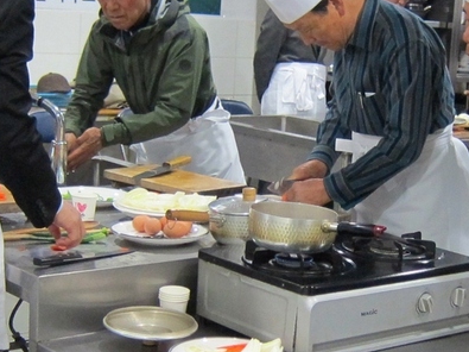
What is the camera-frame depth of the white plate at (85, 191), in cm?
274.4
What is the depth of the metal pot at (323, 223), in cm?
208.0
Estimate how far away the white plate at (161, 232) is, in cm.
231.8
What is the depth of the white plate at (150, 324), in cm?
207.2
